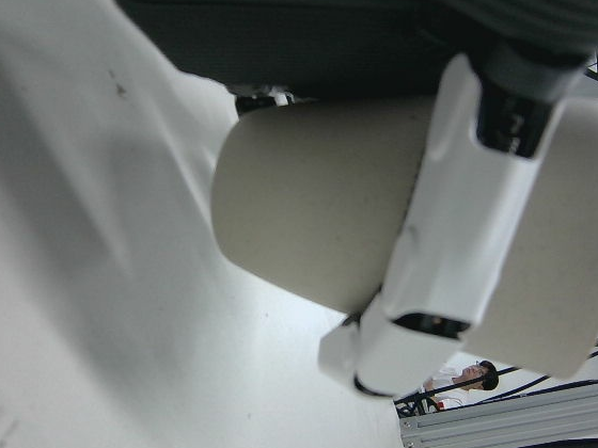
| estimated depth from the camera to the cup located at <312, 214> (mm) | 109 |
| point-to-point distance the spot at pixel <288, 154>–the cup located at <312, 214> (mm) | 16 |
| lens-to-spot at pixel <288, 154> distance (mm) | 114 |
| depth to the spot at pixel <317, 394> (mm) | 325 |
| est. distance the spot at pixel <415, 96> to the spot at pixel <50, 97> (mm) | 100 |
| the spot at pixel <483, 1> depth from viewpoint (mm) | 60 |
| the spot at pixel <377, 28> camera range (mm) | 79 |
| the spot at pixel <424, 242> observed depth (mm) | 81 |
